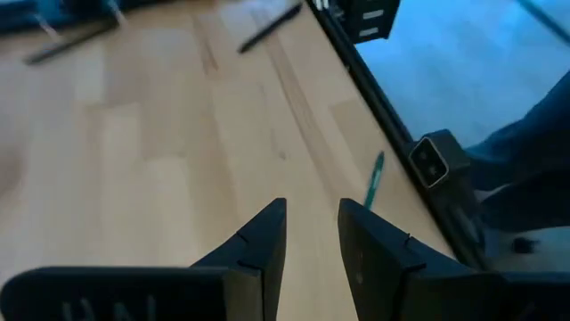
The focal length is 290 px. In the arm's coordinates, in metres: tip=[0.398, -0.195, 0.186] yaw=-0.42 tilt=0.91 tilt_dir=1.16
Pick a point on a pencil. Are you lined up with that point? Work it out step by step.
Pencil: at (378, 165)
Going straight down, the gripper lands at: (304, 292)
Gap right in the image ~ 0.089 m
Gap up in the image ~ 0.130 m
Image right, in the arm's axes = (cos(yaw), sin(yaw)) = (cos(-0.42), sin(-0.42)) = (0.913, -0.408)
Image up, in the arm's axes = (-sin(yaw), cos(yaw)) = (0.408, 0.913)
Move = gap right * image right + gap up * image up = 0.089 * (0.913, -0.408) + 0.130 * (0.408, 0.913) = (0.134, 0.082) m
Target = tip + move = (0.398, -0.195) + (0.134, 0.082) = (0.532, -0.113) m
Length of the move = sqrt(0.134**2 + 0.082**2) = 0.157 m
Lined up (within 0.02 m)? 0.157 >= 0.02, so no
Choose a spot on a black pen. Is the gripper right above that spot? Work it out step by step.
Black pen: at (291, 12)
Going straight down, the gripper lands at: (304, 292)
Gap right in the image ~ -0.006 m
Gap up in the image ~ 0.404 m
Image right, in the arm's axes = (cos(yaw), sin(yaw)) = (cos(-0.42), sin(-0.42)) = (0.913, -0.408)
Image up, in the arm's axes = (-sin(yaw), cos(yaw)) = (0.408, 0.913)
Move = gap right * image right + gap up * image up = -0.006 * (0.913, -0.408) + 0.404 * (0.408, 0.913) = (0.159, 0.371) m
Target = tip + move = (0.398, -0.195) + (0.159, 0.371) = (0.557, 0.176) m
Length of the move = sqrt(0.159**2 + 0.371**2) = 0.404 m
Lined up (within 0.02 m)? 0.404 >= 0.02, so no
